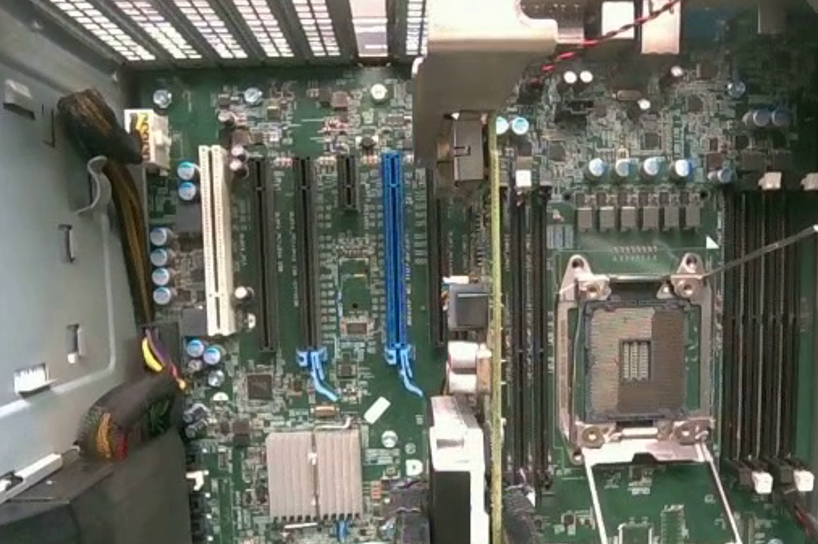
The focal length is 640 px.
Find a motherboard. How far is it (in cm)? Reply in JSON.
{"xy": [322, 281], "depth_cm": 30.4}
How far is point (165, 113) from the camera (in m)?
0.30
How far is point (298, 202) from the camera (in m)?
0.30
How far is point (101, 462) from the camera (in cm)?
23.2
